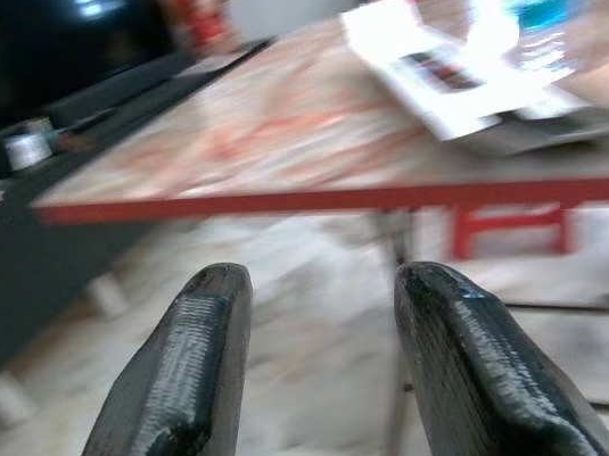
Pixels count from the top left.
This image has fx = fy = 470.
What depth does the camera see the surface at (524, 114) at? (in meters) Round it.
around 0.26 m
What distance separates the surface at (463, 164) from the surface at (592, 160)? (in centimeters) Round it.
around 7 cm
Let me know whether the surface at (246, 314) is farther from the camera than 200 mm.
no
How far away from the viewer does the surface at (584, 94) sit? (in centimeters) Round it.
around 34 cm
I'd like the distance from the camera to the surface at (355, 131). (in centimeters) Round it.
around 39 cm
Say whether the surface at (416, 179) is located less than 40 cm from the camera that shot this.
yes
